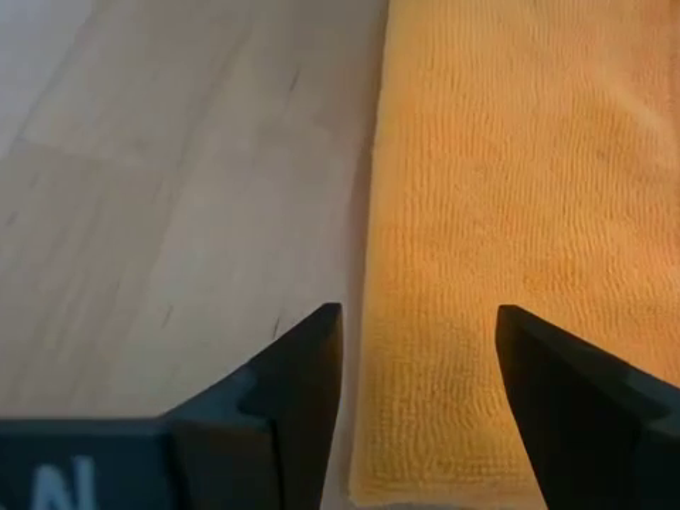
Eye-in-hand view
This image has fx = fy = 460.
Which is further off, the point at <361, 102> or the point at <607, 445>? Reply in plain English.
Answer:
Between the point at <361, 102> and the point at <607, 445>, the object deeper in the scene is the point at <361, 102>.
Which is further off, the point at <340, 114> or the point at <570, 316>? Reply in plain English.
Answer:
Between the point at <340, 114> and the point at <570, 316>, the object deeper in the scene is the point at <340, 114>.
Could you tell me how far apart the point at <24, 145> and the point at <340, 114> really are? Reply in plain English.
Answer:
Measured in 3D, the distance from the point at <24, 145> to the point at <340, 114> is 9.3 centimeters.
